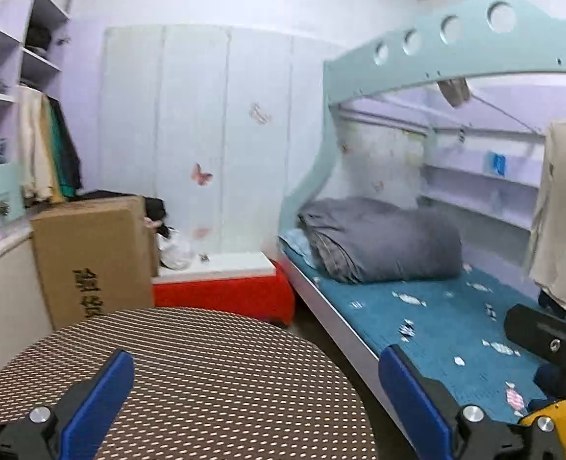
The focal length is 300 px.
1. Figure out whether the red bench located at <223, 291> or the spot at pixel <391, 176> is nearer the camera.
The red bench located at <223, 291>
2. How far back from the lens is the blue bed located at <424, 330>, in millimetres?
1019 millimetres
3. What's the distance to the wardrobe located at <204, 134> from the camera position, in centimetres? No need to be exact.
167 centimetres
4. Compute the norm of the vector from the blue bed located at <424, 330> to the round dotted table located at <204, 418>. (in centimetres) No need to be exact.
97 centimetres
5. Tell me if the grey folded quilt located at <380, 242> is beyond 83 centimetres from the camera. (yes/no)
Yes
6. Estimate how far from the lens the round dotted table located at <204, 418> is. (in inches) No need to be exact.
12 inches
